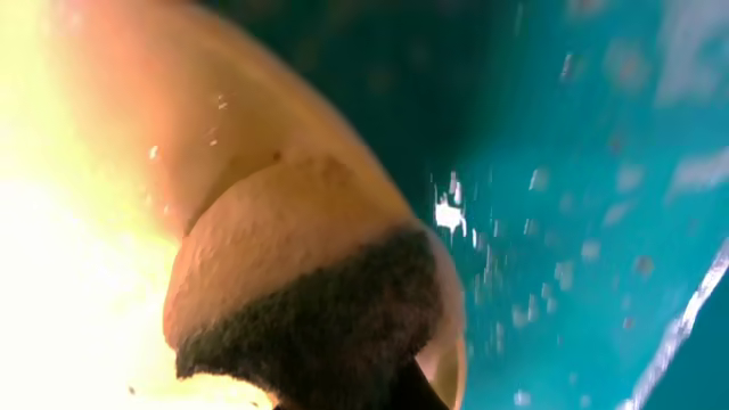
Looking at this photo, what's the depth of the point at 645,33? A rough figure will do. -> 6cm
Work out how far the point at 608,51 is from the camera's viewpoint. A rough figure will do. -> 6cm
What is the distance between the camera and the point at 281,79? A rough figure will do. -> 6cm
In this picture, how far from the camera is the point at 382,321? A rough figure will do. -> 7cm
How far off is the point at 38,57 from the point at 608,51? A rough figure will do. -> 10cm
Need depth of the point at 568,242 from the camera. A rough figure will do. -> 8cm
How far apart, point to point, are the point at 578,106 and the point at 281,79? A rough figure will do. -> 5cm
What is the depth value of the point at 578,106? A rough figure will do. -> 7cm
